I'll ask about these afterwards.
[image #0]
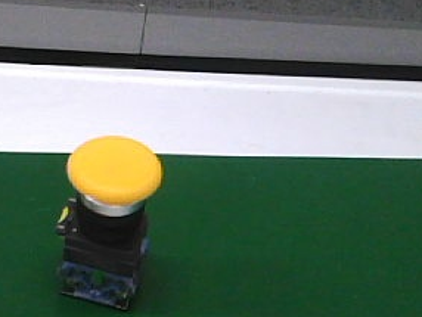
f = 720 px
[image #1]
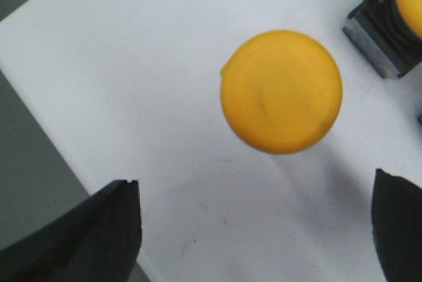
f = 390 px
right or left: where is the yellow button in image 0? left
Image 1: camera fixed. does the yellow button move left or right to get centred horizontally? left
